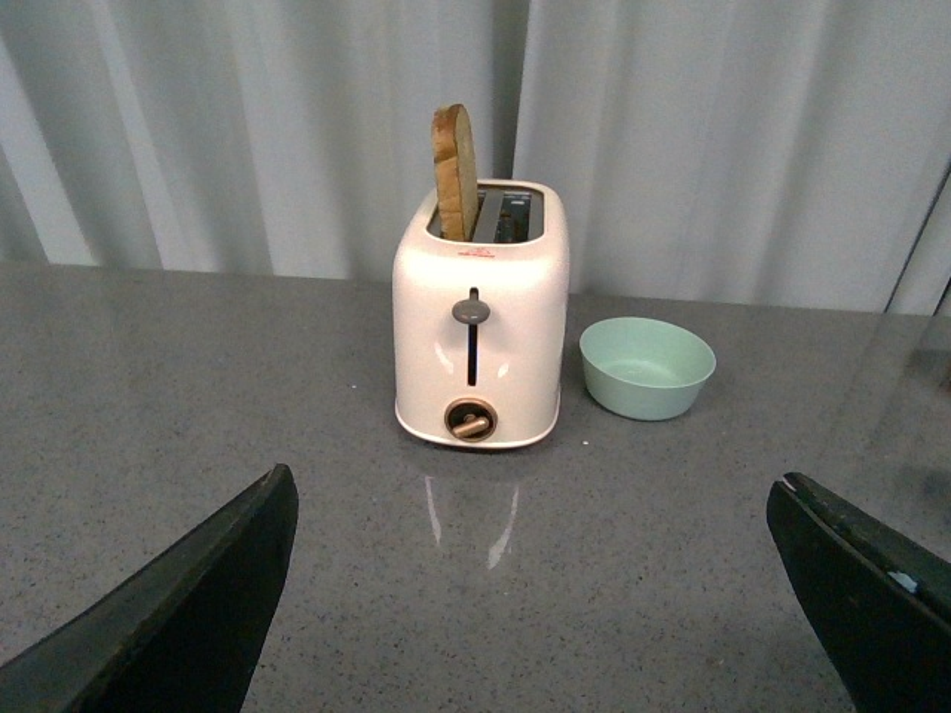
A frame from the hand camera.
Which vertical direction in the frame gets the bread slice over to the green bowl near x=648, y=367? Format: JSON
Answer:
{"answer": "down"}
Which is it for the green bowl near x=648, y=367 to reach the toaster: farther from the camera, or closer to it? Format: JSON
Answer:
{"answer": "closer"}
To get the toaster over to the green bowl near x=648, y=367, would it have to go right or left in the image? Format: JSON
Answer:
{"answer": "right"}
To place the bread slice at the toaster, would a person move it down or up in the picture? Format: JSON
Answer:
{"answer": "down"}
